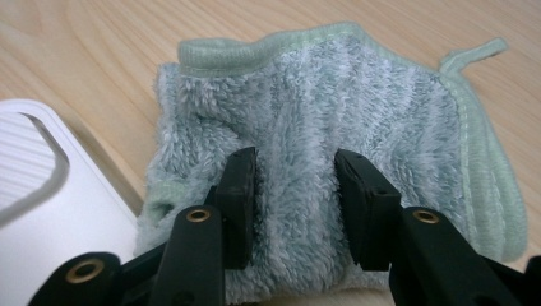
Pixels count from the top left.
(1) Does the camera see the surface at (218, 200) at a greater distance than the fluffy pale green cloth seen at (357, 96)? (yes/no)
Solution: no
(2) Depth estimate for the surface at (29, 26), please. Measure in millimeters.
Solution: Estimated at 146 mm.
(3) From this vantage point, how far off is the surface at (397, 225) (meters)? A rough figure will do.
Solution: Looks like 0.07 m.
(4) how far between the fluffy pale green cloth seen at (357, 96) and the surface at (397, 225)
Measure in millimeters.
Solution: About 51 mm, straight-line.
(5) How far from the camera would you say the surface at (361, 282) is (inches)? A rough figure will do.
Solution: Close to 4 in.
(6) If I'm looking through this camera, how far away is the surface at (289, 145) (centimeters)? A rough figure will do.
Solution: Looks like 9 cm.
